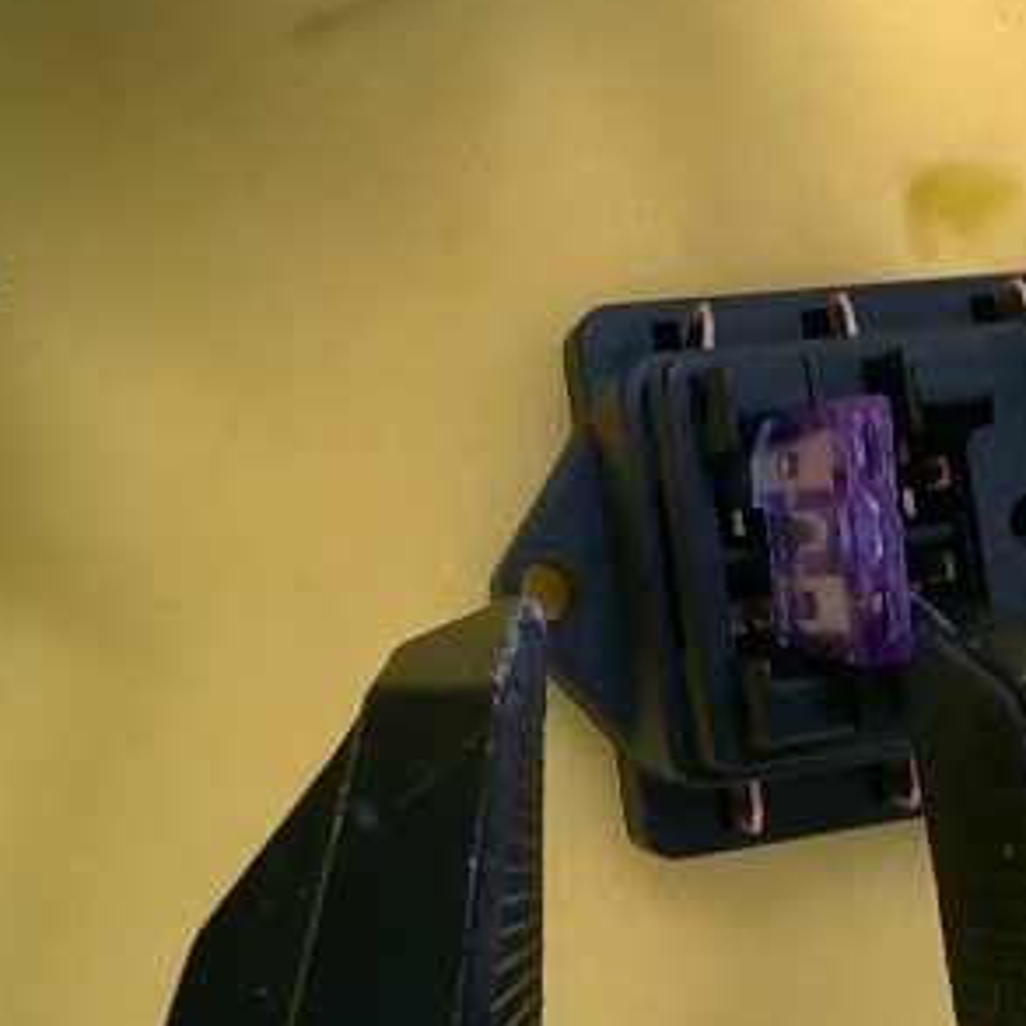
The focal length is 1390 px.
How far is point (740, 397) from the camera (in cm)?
12.1
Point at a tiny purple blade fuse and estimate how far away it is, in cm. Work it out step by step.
Position in the image: (828, 530)
Opposite edges: (817, 403), (846, 664)
Size in the image = √((846 - 817)² + (664 - 403)²) = 263 px
Actual size ≈ 2.2 cm
Depth = focal length · actual size / size in the image = 1390 · 2.2 / 263 = 11.6 cm
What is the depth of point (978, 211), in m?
0.152
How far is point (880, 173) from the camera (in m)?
0.150
